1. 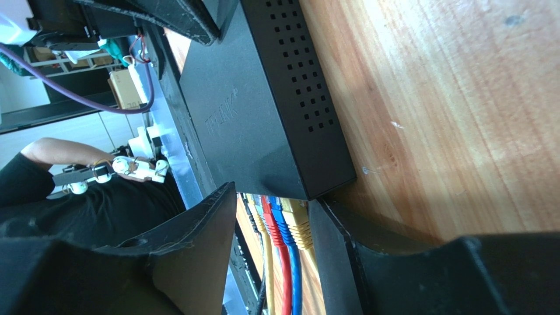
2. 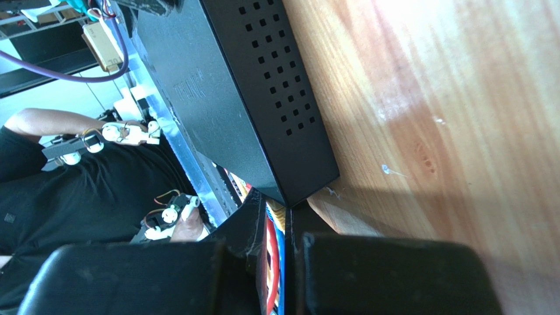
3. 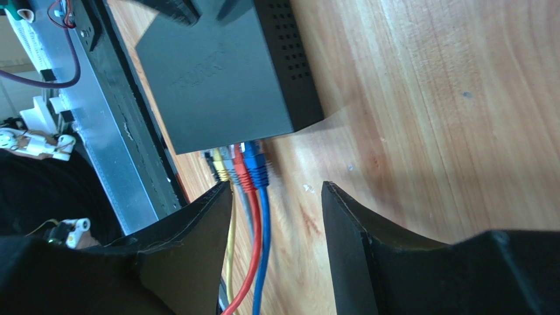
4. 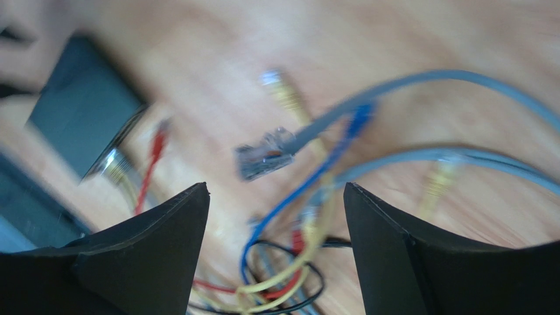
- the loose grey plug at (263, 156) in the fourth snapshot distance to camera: 29.4 cm
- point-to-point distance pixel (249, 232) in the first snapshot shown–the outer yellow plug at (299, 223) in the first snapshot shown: 17.8 cm
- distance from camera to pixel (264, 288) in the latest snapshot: 34.6 cm
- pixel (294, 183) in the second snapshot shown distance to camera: 10.2 cm
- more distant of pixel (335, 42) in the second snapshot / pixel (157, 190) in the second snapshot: pixel (157, 190) in the second snapshot
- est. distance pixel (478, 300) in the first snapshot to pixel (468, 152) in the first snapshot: 5.2 cm
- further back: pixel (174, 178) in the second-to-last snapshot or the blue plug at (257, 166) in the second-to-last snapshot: pixel (174, 178) in the second-to-last snapshot
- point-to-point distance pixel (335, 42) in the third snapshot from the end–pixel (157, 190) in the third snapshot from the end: 95.6 cm
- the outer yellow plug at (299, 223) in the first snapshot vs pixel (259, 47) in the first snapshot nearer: pixel (259, 47) in the first snapshot
